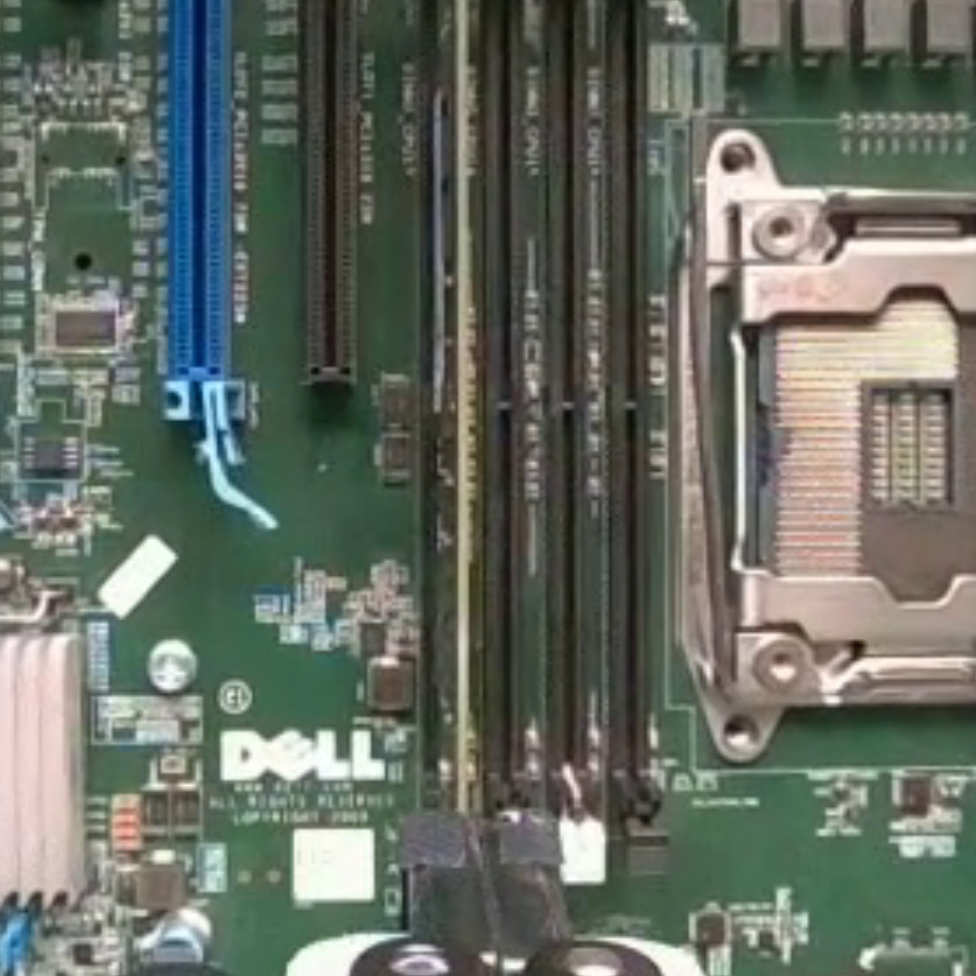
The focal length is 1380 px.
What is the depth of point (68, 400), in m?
0.22
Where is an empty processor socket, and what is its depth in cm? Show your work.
Pixel: (897, 442)
Opposite edges: (905, 195), (911, 706)
Apparent size = √((911 - 905)² + (706 - 195)²) = 511 px
Physical size ≈ 8.3 cm
Distance = focal length × physical size / apparent size = 1380 × 8.3 / 511 = 22.4 cm
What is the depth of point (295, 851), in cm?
22.3
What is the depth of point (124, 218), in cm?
22.4
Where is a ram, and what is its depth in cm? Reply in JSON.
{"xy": [463, 320], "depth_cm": 20.8}
